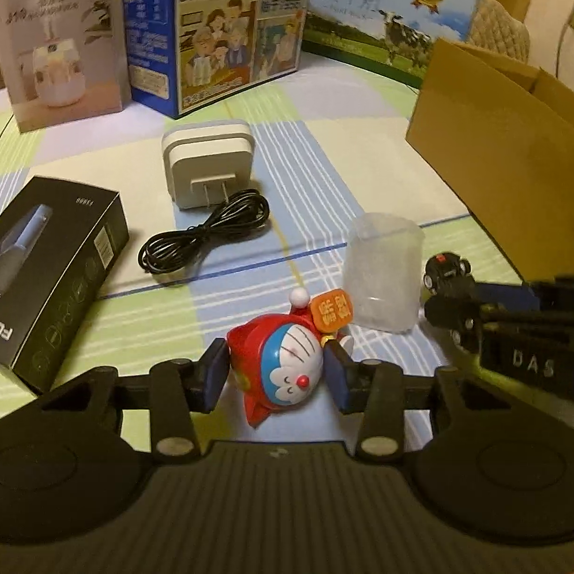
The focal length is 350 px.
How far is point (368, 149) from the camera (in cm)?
33.9
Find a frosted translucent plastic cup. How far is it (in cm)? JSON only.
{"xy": [382, 274], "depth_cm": 21.6}
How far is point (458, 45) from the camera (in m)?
0.270
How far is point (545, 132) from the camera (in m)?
0.189
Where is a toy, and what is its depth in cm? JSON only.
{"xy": [275, 350], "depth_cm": 14.2}
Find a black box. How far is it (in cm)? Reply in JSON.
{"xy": [18, 301], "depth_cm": 14.5}
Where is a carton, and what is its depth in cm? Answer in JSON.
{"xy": [567, 196], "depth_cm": 18.5}
